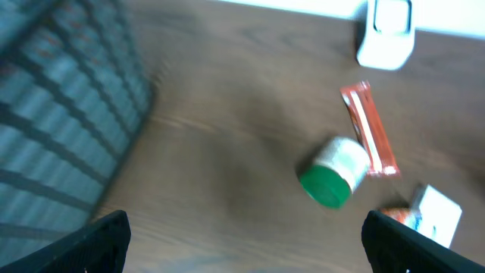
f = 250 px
Is the green cap to the gripper's left or to its right? Answer in a sentence. -> Compared with the jaws, the green cap is off to the right.
How far ahead of the fingertips, in the direction they point, is the green cap? Answer in a sentence. -> To be level with the green cap, the gripper must still advance 18.9cm.
